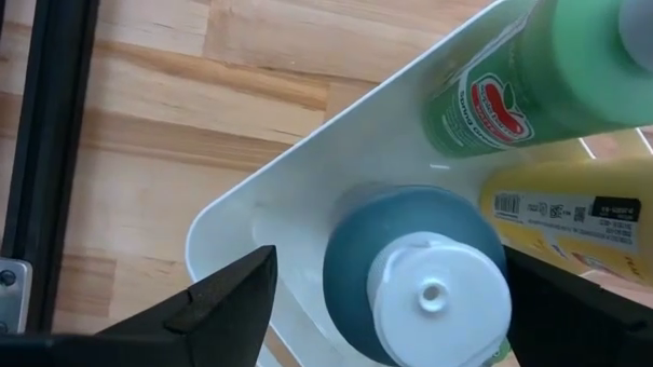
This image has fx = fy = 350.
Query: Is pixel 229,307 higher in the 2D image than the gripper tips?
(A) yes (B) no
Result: (B)
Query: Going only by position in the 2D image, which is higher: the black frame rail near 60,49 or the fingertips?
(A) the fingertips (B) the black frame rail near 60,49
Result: (B)
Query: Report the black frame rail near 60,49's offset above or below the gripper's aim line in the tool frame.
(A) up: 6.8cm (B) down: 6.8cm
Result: (A)
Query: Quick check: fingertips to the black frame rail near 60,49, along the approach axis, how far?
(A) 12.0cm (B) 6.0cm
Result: (A)
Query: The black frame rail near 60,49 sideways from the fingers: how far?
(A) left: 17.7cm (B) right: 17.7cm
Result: (A)
